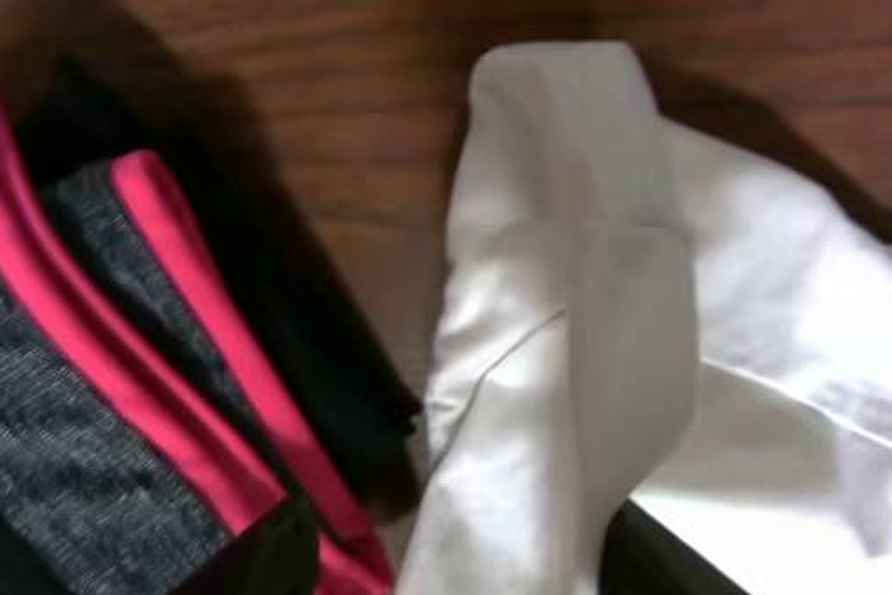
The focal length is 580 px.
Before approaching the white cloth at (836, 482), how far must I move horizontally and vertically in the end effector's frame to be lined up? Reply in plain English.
It's 10.0 cm to the right and 3.2 cm down.

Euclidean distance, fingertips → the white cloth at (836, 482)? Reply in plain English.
Estimated at 11.4 cm.

